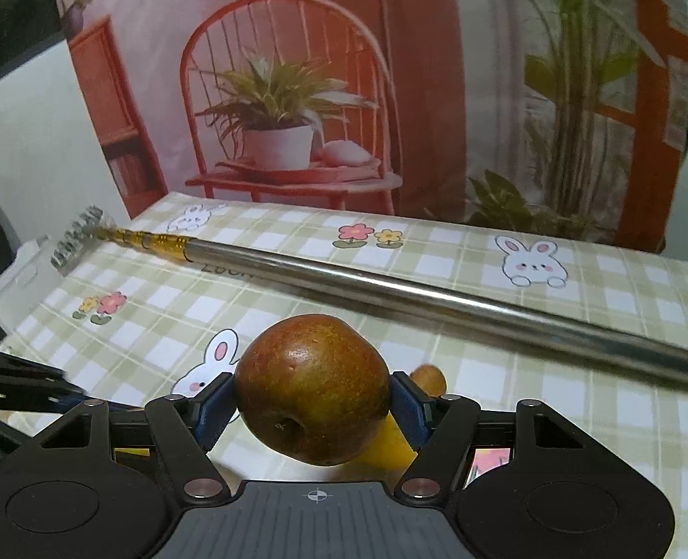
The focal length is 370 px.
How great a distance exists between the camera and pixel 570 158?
0.493 metres

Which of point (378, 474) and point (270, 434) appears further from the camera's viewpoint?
point (378, 474)

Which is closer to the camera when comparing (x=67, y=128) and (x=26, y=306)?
(x=26, y=306)

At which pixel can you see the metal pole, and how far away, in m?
[428,295], 0.301 m

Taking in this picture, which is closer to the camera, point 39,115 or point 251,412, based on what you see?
point 251,412

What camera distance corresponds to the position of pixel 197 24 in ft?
1.715

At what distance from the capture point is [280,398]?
0.362ft

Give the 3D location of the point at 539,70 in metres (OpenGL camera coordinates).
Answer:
(0.297, 0.313, -0.431)

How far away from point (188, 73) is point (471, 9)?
52.6 cm

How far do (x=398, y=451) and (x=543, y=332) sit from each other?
5.95 inches

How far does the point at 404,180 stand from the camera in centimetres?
63.8

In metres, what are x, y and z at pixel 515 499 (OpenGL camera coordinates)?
(0.031, -0.038, -0.051)

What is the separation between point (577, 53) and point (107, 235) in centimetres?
80.0

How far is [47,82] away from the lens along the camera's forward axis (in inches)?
34.17

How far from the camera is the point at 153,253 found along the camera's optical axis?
46.6 centimetres

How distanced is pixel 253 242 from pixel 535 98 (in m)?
0.470

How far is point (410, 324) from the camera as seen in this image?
0.314 meters

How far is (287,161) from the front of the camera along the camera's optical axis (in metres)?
0.682
